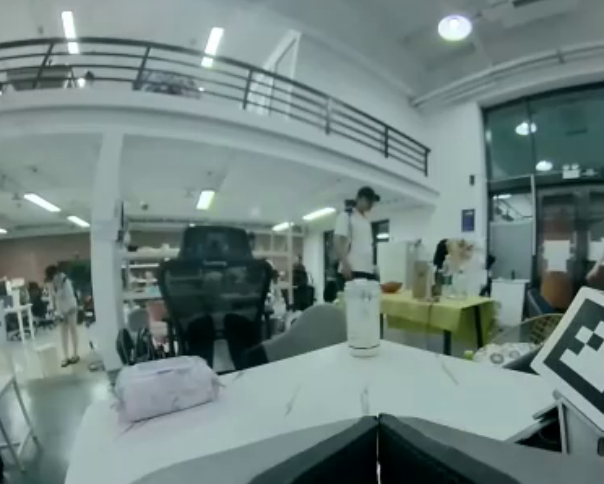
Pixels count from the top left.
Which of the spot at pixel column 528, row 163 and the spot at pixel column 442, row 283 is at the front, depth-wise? The spot at pixel column 442, row 283 is the nearer one.
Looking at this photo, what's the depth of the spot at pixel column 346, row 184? I'd estimate 14.6 ft.
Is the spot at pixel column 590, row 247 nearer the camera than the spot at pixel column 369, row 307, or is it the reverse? Looks like the spot at pixel column 369, row 307.
